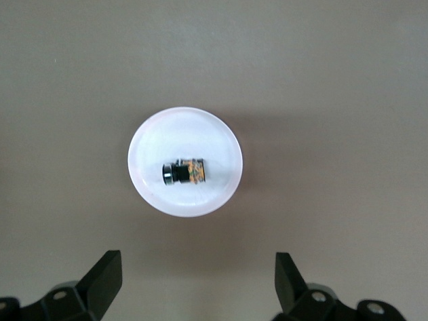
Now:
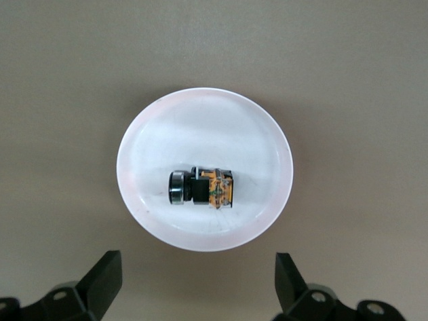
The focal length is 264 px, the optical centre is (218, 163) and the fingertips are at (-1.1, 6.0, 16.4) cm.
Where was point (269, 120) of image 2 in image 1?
[221, 124]
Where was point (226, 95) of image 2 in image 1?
[192, 111]
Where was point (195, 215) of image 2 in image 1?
[183, 191]
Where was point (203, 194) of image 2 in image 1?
[185, 175]
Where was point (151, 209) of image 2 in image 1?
[154, 192]
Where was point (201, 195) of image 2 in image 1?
[184, 176]
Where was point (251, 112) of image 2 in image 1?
[211, 120]
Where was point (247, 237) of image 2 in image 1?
[221, 202]
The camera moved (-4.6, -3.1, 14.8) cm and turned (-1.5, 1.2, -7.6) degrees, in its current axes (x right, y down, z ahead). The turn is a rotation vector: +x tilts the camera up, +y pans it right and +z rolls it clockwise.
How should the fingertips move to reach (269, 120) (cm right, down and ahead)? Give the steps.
Match in image 1: (221, 124)
Lens distortion: small
Corrected for the turn = (221, 124) rotated by (1.5, -1.2, 7.6) degrees = (221, 117)
Disparity in x = 221 − 269 = -48 px
Pixels from centre = 221 − 218 = 3 px
Depth = (focal length × move right − pixels from centre × move ahead) / disparity = (264 × (-4.6) − 3 × 14.8) / (-48) = (-1214.4 − 44.4) / (-48) = -1258.8 / (-48) = 26.2 cm
Right of the camera = (x − centre x) × depth / focal length = (269 − 218) × 26.2 / 264 = 5.1 cm
Down from the camera = (y − centre y) × depth / focal length = (120 − 163) × 26.2 / 264 = -4.3 cm
Offset = (right, down, depth) − fingertips = (5.1, -4.3, 26.2) − (-1.1, 6.0, 16.4) = (6.2, -10.3, 9.8) cm
Between the fingers? no
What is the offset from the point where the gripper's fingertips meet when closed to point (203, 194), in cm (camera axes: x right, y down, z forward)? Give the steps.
Match in image 1: (185, 175)
Lens distortion: small
Corrected for the turn = (185, 175) rotated by (1.5, -1.2, 7.6) degrees = (179, 163)
Disparity in y = 163 − 194 = -31 px
Pixels from centre = 163 − 163 = 0 px
Depth = (focal length × move down − pixels from centre × move ahead) / disparity = (264 × (-3.1) − 0 × 14.8) / (-31) = (-818.4 − 0) / (-31) = -818.4 / (-31) = 26.4 cm
Right of the camera = (x − centre x) × depth / focal length = (203 − 218) × 26.4 / 264 = -1.5 cm
Down from the camera = (y − centre y) × depth / focal length = (194 − 163) × 26.4 / 264 = 3.1 cm
Offset = (right, down, depth) − fingertips = (-1.5, 3.1, 26.4) − (-1.1, 6.0, 16.4) = (-0.4, -2.9, 10.0) cm
Between the fingers? no
